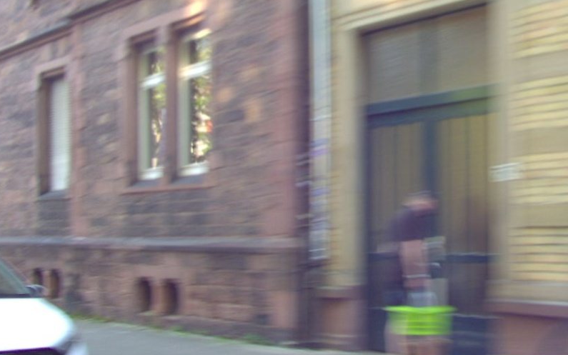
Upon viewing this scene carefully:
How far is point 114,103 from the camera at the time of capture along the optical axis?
10.8 meters

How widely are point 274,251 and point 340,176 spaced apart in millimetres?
1118

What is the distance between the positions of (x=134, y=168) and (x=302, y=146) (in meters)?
3.42

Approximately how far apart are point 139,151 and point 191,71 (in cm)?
154

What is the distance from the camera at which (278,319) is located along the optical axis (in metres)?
7.89

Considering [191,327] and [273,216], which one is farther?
[191,327]

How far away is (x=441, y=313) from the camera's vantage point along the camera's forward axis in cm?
594

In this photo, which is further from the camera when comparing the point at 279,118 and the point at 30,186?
the point at 30,186

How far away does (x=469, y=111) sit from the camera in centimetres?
680

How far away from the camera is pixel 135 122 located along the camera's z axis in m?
10.6

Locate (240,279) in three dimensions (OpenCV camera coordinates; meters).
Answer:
(-0.50, 1.16, 8.38)

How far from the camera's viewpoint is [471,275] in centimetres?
674

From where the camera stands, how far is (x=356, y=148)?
7687 millimetres

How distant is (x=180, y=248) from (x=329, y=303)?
98.0 inches

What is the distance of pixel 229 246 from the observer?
28.1 ft

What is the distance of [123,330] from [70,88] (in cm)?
439

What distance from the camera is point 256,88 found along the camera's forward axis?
855cm

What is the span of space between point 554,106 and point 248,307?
4.14 meters

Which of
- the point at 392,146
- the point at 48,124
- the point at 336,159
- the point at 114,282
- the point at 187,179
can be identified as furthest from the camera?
the point at 48,124

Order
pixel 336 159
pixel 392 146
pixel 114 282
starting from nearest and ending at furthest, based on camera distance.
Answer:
pixel 336 159 → pixel 392 146 → pixel 114 282

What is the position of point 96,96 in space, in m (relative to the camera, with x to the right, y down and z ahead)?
(-2.81, -1.17, 11.19)

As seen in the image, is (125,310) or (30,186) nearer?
(125,310)

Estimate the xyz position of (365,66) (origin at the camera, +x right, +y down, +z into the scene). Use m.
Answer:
(0.90, -1.18, 7.85)
